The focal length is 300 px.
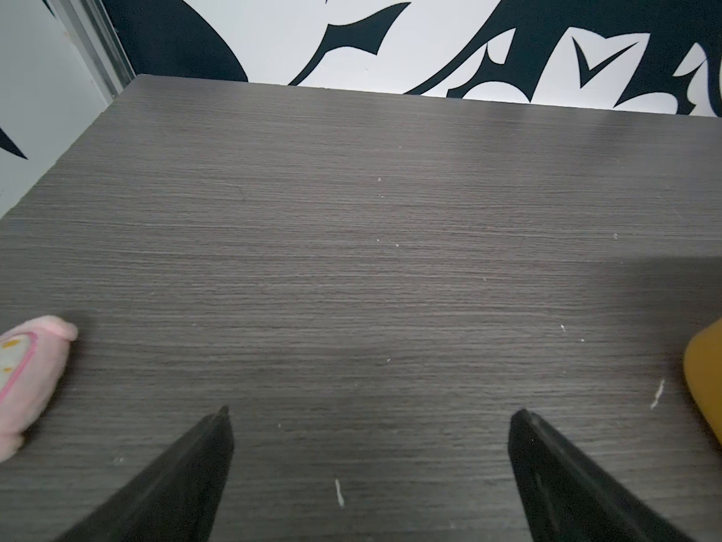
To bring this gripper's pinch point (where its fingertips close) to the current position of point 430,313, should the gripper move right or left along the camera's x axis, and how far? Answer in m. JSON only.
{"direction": "right", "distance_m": 0.045}

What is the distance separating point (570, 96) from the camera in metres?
0.443

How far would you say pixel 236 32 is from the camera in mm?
378

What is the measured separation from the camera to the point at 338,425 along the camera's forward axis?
156mm

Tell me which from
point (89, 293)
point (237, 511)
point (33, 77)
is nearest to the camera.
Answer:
point (237, 511)

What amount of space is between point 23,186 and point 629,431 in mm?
534

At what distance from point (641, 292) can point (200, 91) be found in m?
0.474

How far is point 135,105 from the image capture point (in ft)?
1.096

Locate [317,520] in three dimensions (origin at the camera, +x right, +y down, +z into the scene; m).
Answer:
(-0.019, 0.101, 0.134)

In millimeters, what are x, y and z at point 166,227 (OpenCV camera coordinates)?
(-147, -31, 229)

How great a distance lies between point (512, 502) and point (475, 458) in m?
0.021

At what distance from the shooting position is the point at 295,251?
221 millimetres

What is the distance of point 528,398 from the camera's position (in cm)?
17.1

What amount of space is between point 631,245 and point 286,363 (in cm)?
28.5

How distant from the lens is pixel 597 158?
0.333m

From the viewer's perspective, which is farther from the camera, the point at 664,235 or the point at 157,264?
the point at 664,235

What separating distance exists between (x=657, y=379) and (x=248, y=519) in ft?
0.773

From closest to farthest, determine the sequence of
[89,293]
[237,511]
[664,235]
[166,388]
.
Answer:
1. [237,511]
2. [166,388]
3. [89,293]
4. [664,235]

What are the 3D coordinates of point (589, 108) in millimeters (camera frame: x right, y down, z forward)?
(315, -210, 410)

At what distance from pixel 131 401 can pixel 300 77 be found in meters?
0.411

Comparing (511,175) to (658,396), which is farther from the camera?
(511,175)

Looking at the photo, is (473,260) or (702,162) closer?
(473,260)

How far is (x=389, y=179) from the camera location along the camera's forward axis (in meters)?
0.281

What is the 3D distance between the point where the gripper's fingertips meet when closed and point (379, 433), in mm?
66

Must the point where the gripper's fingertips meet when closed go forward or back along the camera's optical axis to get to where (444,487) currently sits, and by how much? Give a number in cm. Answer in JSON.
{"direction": "forward", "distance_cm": 4.7}

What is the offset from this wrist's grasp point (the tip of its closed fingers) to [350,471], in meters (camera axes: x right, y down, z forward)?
(-0.005, 0.040, 0.048)

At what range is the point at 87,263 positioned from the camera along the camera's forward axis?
0.672 ft
